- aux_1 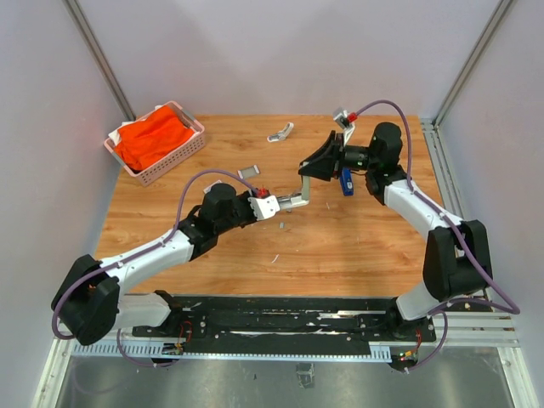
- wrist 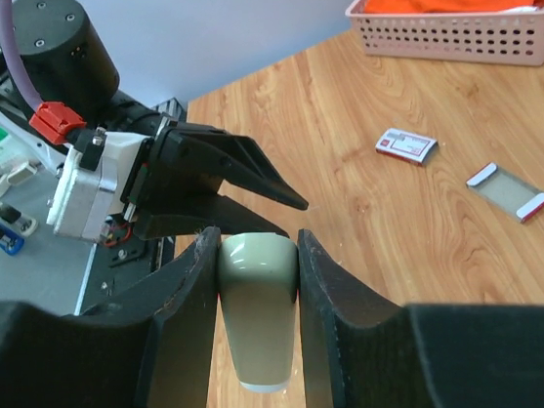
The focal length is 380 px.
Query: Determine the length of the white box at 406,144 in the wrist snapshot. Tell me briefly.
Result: around 6.8 cm
